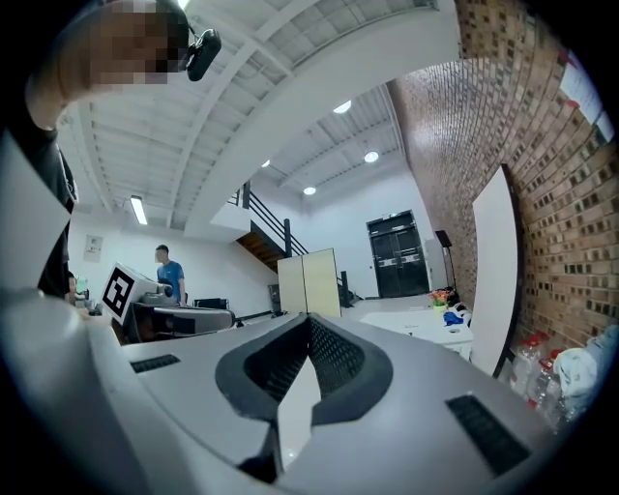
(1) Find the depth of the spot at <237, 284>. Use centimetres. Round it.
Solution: 432 cm
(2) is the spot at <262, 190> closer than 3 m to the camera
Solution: no
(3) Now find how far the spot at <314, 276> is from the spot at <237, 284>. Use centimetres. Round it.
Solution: 265 cm
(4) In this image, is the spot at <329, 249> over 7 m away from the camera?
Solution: no
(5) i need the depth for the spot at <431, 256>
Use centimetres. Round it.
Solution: 376 cm
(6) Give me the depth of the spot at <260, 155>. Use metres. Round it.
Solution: 1.44 m
